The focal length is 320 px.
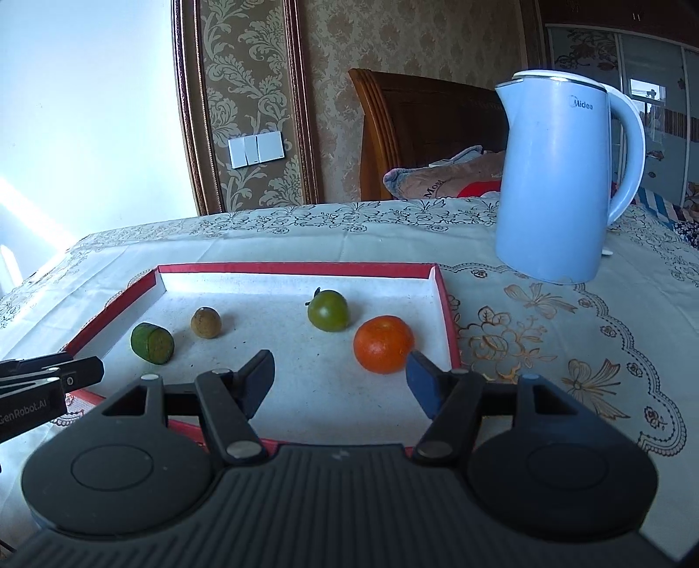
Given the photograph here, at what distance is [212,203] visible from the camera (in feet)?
2.876

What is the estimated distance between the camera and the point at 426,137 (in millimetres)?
1235

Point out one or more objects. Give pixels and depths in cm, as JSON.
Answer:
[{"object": "wooden headboard", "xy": [420, 131], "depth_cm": 121.1}, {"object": "light blue electric kettle", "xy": [555, 184], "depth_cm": 27.7}, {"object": "orange", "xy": [383, 343], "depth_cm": 21.4}]

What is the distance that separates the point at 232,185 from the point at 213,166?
3.36 inches

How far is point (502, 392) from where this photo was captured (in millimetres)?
80

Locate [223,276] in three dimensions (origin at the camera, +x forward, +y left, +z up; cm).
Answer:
(33.5, 12.4, 0.0)

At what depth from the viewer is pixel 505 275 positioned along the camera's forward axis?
32.7cm

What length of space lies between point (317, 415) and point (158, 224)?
0.618 metres

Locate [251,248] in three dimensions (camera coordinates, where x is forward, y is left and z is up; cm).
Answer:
(44.9, 12.5, 3.9)

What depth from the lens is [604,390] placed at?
0.557 ft

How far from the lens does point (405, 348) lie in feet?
0.703

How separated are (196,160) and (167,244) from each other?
1.346 ft

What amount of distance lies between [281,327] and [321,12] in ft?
3.847

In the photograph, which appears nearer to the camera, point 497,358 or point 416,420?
point 416,420

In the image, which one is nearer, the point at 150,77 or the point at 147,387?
the point at 147,387

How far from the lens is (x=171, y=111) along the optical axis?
2.382 feet

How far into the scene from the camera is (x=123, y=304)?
29.3 centimetres

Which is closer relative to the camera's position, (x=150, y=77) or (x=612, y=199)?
(x=612, y=199)
